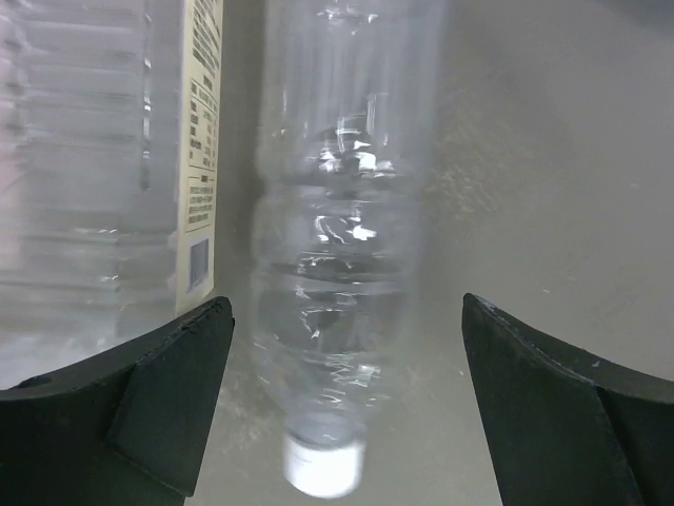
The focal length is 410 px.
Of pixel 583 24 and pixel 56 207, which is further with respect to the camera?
pixel 583 24

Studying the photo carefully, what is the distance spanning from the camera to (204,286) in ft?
0.507

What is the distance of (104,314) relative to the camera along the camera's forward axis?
117 millimetres

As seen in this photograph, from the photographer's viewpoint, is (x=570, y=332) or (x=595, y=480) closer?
(x=595, y=480)

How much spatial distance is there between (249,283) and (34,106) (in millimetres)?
106

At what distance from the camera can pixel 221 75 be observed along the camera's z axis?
176 mm

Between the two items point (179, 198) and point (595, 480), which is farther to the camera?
point (179, 198)

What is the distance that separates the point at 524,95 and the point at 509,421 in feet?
0.477

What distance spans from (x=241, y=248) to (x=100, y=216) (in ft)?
0.256

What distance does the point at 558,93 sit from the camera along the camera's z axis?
18.5 cm

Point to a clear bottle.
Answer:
(334, 264)

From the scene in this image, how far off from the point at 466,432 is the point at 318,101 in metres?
0.174

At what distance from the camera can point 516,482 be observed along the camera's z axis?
0.100 m

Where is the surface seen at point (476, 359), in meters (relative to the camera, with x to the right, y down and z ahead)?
(0.043, 0.034, 0.132)

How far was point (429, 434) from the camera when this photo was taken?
8.16 inches

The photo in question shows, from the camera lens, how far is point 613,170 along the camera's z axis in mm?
192

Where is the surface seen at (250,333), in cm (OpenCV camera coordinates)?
(-4.3, 3.8, 19.4)

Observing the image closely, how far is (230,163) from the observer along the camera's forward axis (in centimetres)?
18.2

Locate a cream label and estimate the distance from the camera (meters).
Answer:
(200, 137), 0.134 meters
